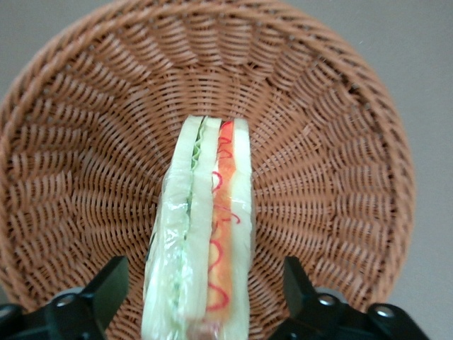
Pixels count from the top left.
**Question:** I'd like to know the vertical offset, gripper frame, from my fingers' line to the sandwich near [204, 240]. In cm, please. Number only. Count down as positive.
**Answer:** -2.1

**Question:** Gripper-frame vertical error to the basket near [84, 142], in cm? Number only. Positive means down.
**Answer:** -6.8

**Question:** How much more must the gripper move forward for its fingers to be level with the basket near [84, 142], in cm? Number only.
**Answer:** 6.8

